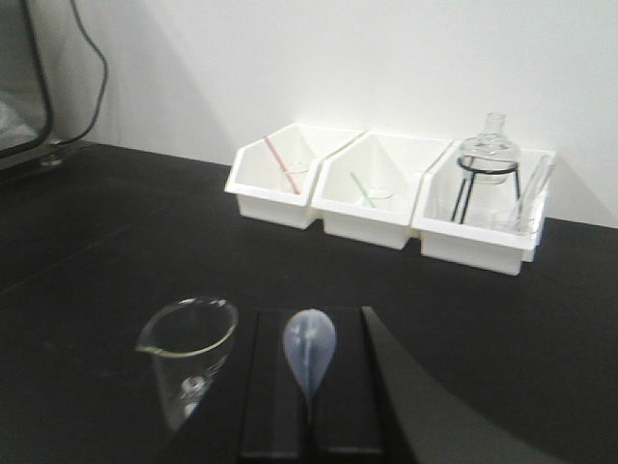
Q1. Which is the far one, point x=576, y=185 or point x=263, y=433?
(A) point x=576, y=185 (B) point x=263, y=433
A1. A

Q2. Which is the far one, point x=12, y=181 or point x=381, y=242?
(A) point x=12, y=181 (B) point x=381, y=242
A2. A

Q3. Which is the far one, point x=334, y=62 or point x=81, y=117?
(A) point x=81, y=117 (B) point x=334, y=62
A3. A

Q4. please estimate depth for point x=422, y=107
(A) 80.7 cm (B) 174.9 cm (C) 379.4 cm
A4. A

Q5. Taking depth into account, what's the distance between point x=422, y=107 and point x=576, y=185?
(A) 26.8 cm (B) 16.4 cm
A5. A

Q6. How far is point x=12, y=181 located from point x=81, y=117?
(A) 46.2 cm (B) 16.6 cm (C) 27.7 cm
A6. C

